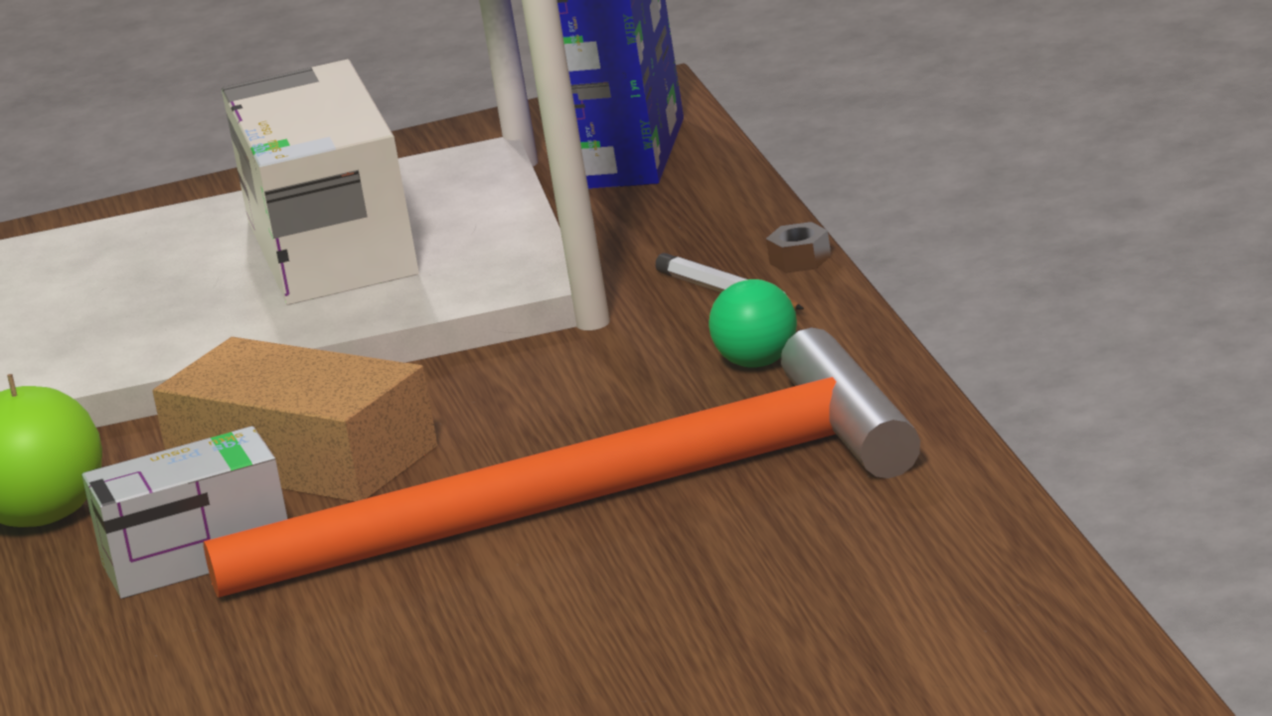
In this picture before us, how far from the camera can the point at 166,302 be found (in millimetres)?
2108

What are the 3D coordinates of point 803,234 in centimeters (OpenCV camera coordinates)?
(8.0, -5.9, 208.5)

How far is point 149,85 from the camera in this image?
4858 millimetres

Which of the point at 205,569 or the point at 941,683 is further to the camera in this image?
the point at 205,569

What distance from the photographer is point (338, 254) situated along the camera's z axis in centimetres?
207.9

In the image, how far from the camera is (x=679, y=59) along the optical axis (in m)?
4.684

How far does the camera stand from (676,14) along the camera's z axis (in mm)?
4813

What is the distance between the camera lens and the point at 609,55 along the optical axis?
2170 mm

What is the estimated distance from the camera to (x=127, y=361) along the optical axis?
6.727 feet

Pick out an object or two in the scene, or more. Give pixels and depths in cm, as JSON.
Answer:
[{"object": "box", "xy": [305, 413], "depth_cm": 190.8}, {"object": "hammer", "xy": [586, 470], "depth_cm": 186.5}]

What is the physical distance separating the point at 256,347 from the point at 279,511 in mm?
132

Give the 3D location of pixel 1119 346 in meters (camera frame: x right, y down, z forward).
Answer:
(0.428, -0.010, 3.866)

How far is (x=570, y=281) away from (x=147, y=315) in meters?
0.213

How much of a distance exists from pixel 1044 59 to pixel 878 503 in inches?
107.56

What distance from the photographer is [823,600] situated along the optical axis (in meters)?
1.767

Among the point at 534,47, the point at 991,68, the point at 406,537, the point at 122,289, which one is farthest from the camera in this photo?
the point at 991,68

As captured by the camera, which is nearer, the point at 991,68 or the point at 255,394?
the point at 255,394

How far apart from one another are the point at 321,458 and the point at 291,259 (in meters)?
0.187
